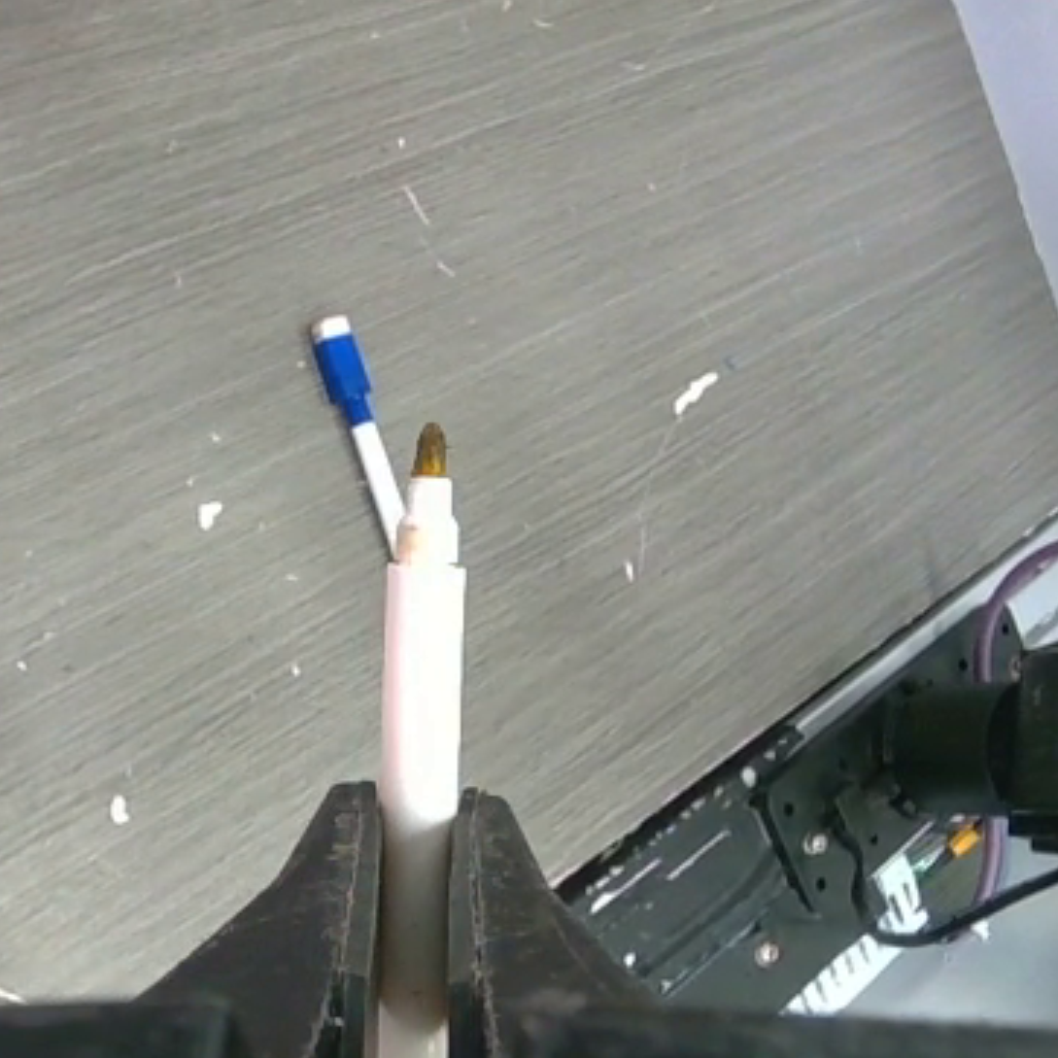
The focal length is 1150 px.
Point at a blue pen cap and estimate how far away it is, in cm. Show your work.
Position in the image: (336, 345)
Opposite edges: (325, 318), (360, 423)
Apparent size = √((360 − 325)² + (423 − 318)²) = 111 px
Actual size ≈ 4.0 cm
Distance = focal length × actual size / apparent size = 1150 × 4.0 / 111 = 41.4 cm
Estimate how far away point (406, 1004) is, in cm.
12.6
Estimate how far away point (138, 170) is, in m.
0.39
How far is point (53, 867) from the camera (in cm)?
37.1
